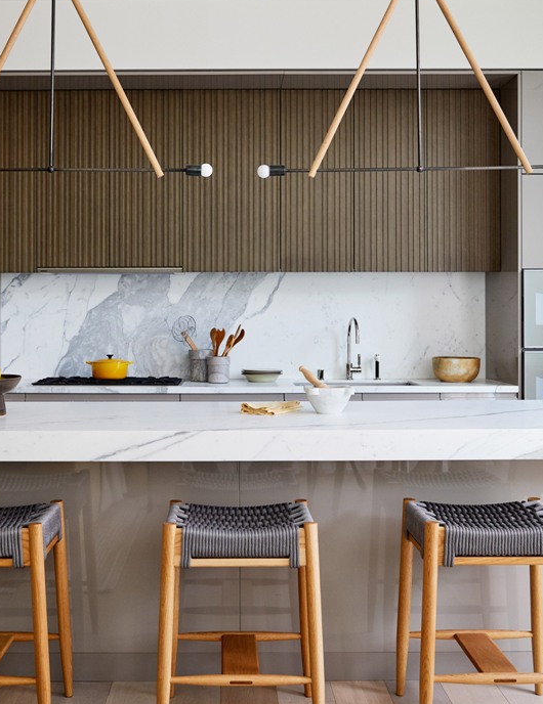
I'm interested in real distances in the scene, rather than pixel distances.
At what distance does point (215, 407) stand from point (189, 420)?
1.23 feet

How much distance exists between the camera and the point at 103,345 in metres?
4.89

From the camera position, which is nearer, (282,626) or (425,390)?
(282,626)

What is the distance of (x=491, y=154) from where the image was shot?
15.1ft

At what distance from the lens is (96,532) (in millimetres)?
2751

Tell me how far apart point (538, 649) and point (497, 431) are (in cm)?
78

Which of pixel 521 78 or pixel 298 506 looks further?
pixel 521 78

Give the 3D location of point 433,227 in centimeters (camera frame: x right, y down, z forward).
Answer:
(88, -68, 460)

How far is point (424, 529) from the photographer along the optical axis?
242 cm

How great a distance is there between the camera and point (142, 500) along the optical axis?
2751mm

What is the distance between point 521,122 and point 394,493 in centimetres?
235

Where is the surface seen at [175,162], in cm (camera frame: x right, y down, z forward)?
(-52, -103, 452)

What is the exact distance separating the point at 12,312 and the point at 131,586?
2.54 metres

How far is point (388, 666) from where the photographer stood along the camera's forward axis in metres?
2.85

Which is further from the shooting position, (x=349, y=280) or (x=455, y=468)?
(x=349, y=280)

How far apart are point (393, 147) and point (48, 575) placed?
9.59 feet

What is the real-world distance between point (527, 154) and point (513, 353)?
1.03 metres

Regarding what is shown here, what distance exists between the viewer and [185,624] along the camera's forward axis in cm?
280

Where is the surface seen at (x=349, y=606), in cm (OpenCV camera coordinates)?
(25, 82, 282)

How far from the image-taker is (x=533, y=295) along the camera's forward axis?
4.33m

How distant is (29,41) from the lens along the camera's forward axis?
4.14 meters
